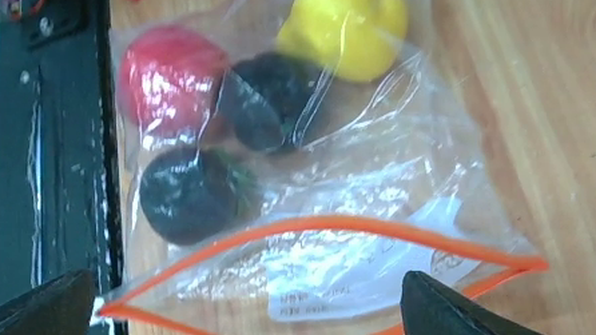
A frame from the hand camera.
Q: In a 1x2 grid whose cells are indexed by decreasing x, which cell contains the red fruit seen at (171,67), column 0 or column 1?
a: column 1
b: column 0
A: a
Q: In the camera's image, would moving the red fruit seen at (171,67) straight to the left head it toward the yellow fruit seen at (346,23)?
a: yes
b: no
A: b
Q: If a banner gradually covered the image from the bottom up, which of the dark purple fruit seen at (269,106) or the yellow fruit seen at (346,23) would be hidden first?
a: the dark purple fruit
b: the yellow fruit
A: a
